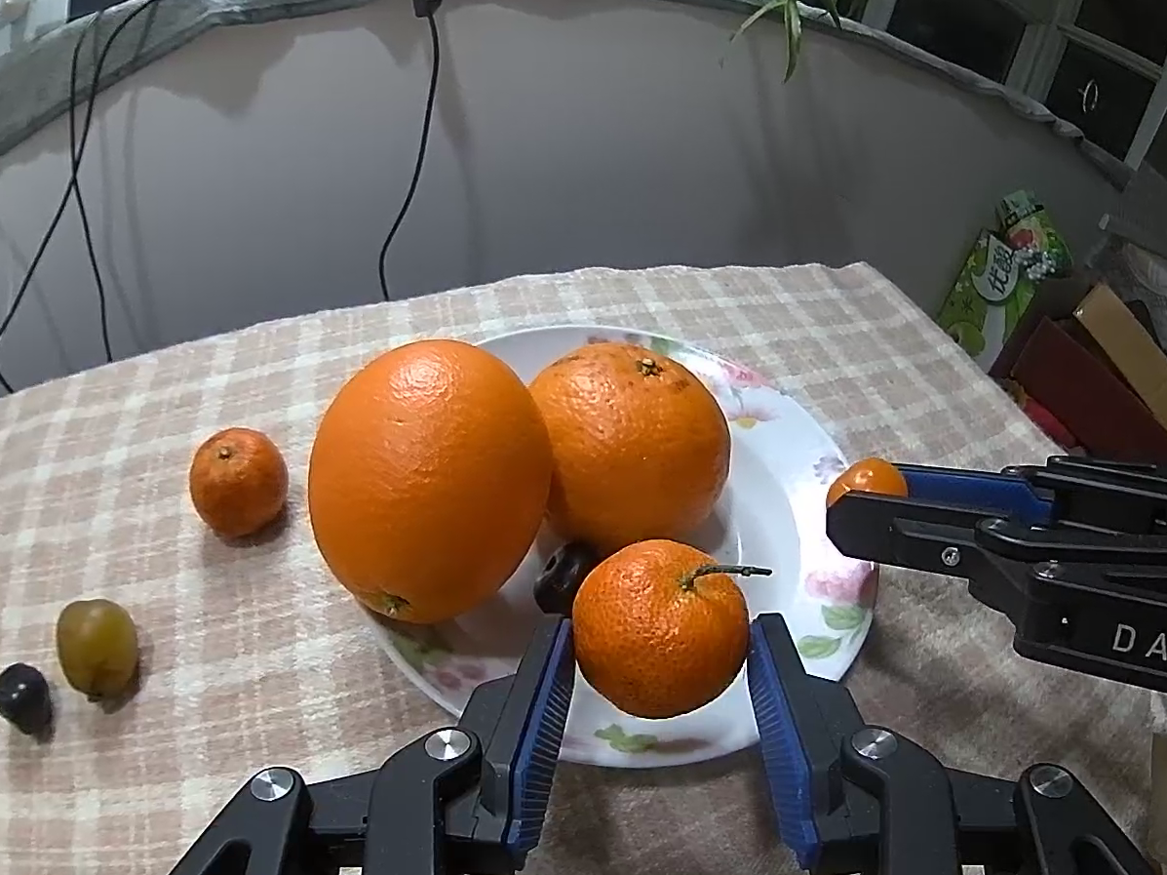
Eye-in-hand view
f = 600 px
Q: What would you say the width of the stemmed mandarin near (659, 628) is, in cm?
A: It's about 3.4 centimeters across.
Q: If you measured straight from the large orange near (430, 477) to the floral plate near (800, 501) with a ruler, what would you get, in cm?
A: Approximately 13.9 centimeters.
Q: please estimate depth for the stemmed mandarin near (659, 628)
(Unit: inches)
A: The depth is 4.1 inches.
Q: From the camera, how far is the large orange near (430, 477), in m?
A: 0.122 meters or so.
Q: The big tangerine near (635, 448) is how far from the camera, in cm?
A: About 16.9 centimeters.
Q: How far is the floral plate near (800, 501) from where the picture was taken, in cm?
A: I'd estimate 21.7 centimeters.
